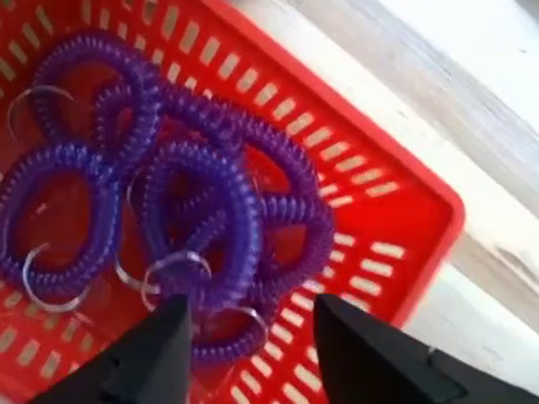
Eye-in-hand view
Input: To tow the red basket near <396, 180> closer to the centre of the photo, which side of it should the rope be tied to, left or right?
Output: left
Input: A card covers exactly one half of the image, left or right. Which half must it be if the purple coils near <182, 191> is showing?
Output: right
